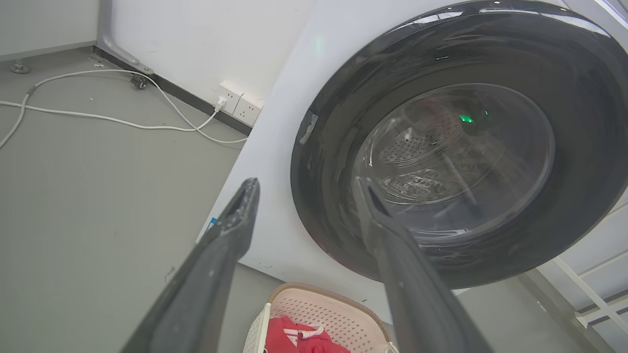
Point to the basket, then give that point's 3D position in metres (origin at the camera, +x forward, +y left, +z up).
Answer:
(339,314), at (0.553, -0.061, -0.340)

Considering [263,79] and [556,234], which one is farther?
[263,79]

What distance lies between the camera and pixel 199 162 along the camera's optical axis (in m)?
0.840

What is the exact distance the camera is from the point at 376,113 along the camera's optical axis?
1.106 ft

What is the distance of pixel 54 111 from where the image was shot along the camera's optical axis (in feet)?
2.233

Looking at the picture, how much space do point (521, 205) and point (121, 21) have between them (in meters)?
1.329

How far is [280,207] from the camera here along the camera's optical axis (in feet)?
1.545

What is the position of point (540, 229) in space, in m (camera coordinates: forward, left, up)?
(0.388, -0.383, -0.103)

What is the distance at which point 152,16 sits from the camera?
857 millimetres

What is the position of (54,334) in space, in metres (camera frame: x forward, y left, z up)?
(0.370, 0.437, -0.282)

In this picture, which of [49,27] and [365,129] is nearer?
[365,129]

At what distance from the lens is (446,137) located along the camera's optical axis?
15.58 inches

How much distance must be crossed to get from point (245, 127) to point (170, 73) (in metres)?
0.373

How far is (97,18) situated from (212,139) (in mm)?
600

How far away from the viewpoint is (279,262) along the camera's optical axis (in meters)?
0.576

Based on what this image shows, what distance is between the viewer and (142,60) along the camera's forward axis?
0.958m

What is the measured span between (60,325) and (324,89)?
23.33 inches

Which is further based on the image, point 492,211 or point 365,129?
point 492,211
